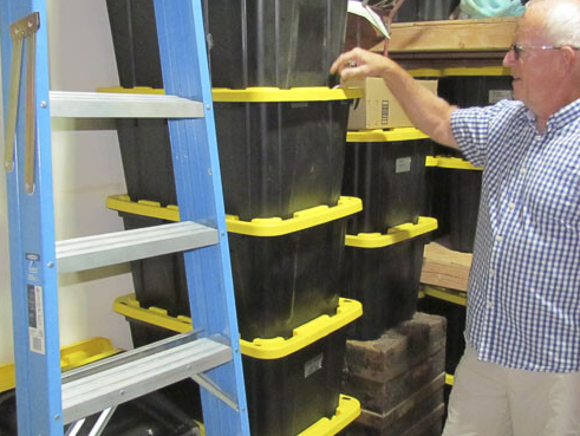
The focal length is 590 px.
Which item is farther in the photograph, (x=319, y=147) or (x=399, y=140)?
(x=399, y=140)

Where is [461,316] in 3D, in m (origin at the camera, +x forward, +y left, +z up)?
(2.25, -0.67, -0.38)

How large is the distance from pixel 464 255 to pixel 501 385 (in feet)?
2.73

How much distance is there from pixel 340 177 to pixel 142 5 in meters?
0.69

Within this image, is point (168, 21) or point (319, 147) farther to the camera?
point (319, 147)

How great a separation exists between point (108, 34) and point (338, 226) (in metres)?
0.90

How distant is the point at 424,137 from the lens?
6.57 ft

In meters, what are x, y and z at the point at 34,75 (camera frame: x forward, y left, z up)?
(0.96, 0.41, 0.23)

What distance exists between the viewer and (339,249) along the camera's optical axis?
1.69m

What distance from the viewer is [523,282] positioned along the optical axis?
1381 millimetres

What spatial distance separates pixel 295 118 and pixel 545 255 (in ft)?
2.23

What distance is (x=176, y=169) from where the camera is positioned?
1308 millimetres

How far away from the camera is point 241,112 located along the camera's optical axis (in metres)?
1.41

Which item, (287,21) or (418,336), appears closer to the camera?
(287,21)

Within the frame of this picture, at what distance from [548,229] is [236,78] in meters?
0.82

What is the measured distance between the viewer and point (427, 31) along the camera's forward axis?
2.16 metres

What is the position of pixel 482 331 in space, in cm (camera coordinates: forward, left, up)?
(147, -49, -29)

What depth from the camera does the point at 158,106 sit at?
3.69 feet

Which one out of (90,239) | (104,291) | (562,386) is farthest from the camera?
(104,291)

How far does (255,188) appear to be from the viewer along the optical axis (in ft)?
4.70

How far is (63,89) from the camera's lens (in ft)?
5.54

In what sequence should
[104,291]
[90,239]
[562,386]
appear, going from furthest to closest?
1. [104,291]
2. [562,386]
3. [90,239]

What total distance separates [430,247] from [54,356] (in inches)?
65.7
